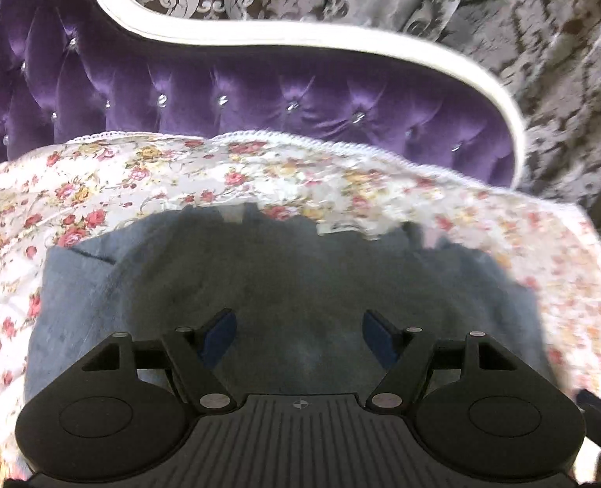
Between the surface at x=520, y=350 and the surface at x=478, y=155, the one lying at greater depth is the surface at x=478, y=155.
Checking the surface at x=220, y=476 against the surface at x=450, y=118, the one with less depth is the surface at x=220, y=476.
The scene depth at the surface at x=464, y=310 is 0.214 meters.
Of the surface at x=169, y=291 and the surface at x=299, y=232, the shallower in depth is the surface at x=169, y=291.
